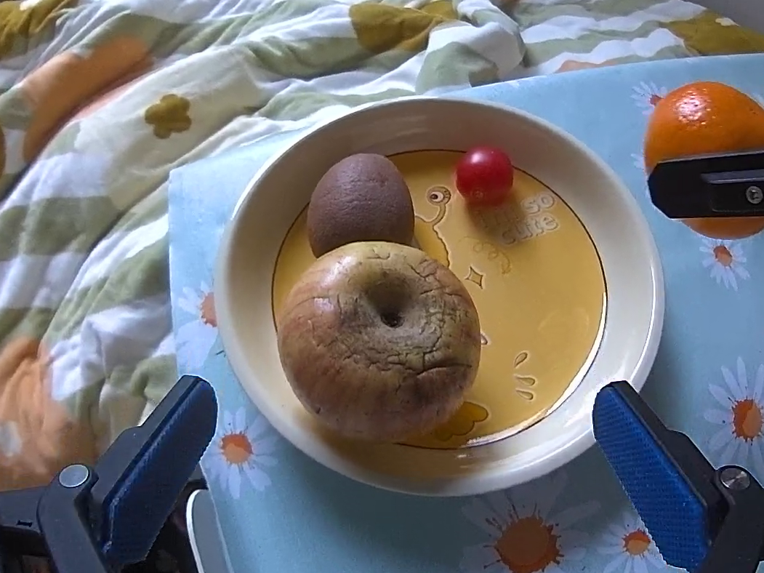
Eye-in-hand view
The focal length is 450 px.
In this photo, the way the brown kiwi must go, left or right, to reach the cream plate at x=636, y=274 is right.
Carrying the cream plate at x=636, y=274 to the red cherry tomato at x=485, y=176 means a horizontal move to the left in the frame.
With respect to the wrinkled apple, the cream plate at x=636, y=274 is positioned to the right in the frame.
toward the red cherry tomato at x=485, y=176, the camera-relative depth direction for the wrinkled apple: farther
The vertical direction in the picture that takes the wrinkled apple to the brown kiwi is up.
